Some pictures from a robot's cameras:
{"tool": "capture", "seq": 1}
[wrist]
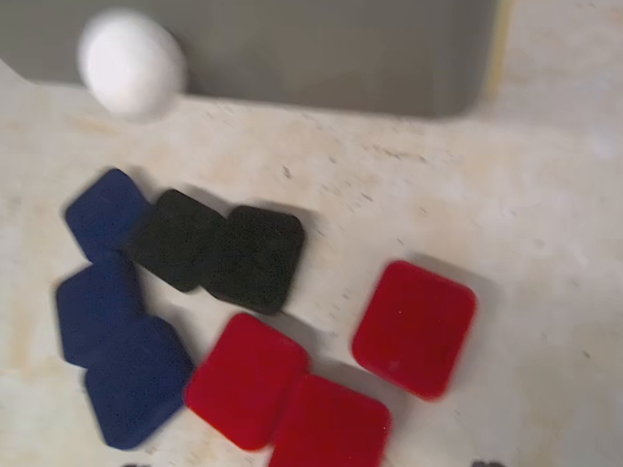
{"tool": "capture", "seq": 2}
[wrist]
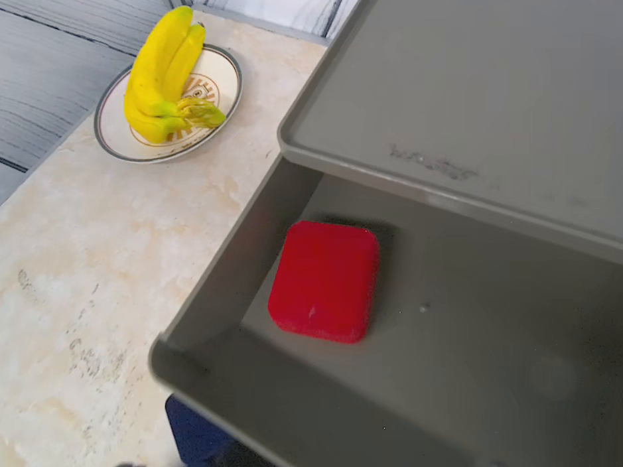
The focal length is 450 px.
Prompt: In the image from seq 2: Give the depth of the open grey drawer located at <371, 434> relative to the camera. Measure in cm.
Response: 21.9

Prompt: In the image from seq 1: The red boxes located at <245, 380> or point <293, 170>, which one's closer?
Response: red boxes located at <245, 380>

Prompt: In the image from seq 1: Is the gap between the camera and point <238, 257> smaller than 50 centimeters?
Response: yes

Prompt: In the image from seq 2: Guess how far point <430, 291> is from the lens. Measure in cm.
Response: 24.3

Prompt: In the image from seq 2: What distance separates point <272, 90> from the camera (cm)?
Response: 56.3

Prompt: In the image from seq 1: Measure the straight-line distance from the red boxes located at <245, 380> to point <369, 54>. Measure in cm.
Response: 18.2

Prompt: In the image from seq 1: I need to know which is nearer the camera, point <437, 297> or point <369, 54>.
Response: point <369, 54>

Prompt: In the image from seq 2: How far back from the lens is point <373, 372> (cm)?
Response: 23.4

